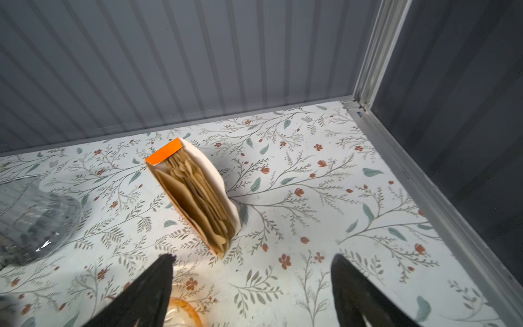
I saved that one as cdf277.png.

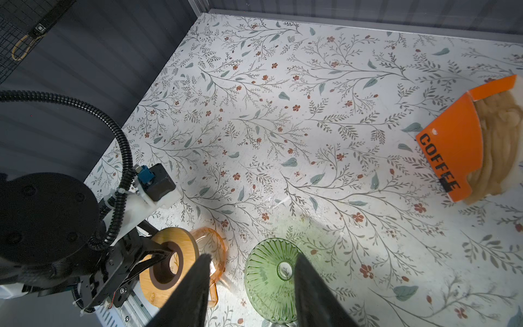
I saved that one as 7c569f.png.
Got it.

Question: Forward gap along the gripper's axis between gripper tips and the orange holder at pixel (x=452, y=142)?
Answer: around 6.8 inches

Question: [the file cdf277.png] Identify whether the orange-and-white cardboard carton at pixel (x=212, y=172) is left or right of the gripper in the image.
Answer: left

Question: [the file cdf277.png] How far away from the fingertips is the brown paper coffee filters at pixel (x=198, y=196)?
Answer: around 6.4 inches

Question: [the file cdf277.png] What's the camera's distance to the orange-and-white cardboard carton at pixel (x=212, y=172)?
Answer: around 9.8 inches

